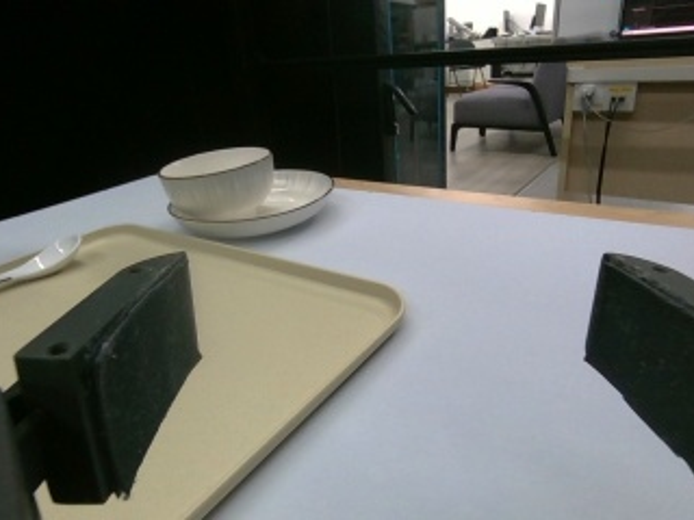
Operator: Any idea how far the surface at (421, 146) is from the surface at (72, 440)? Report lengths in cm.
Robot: 199.4
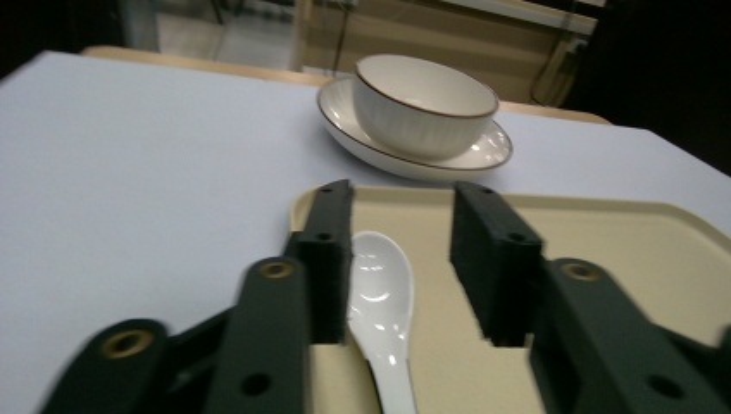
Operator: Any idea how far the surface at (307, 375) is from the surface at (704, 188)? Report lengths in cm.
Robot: 56.7
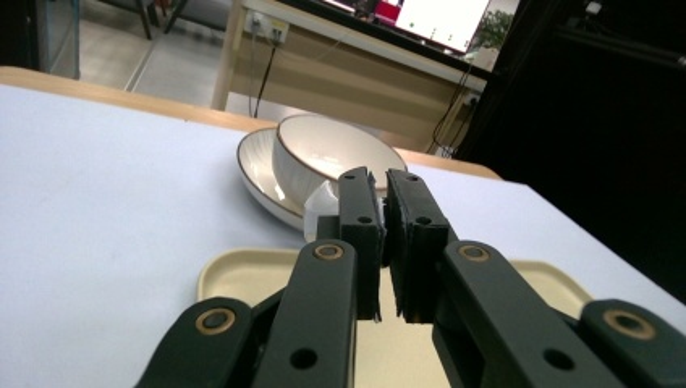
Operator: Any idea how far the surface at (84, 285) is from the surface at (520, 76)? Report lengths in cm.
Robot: 162.8
